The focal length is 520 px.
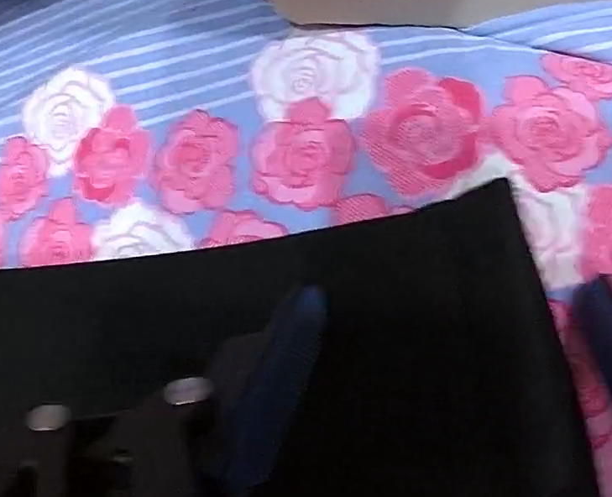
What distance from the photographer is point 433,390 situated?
0.416 ft

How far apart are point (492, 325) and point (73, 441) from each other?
10.3 cm

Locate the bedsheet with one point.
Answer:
[419, 126]

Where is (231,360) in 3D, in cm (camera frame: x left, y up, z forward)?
(1.5, -2.1, 9.4)

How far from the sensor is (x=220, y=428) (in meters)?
0.077

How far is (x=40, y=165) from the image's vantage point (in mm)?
165

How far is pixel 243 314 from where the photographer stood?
14.2 centimetres

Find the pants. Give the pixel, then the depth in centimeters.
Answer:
[368,405], 12.8 centimeters

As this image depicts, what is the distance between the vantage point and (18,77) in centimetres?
17.1

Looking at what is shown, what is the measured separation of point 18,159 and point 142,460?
0.142 meters

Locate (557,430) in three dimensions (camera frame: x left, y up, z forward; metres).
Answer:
(-0.058, -0.048, 0.111)

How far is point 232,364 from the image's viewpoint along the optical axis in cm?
9.3

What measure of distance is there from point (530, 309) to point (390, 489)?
59 mm

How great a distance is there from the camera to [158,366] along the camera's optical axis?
0.455 feet

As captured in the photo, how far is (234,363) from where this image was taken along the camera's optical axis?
0.093 metres

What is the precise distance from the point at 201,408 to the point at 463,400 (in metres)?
0.073
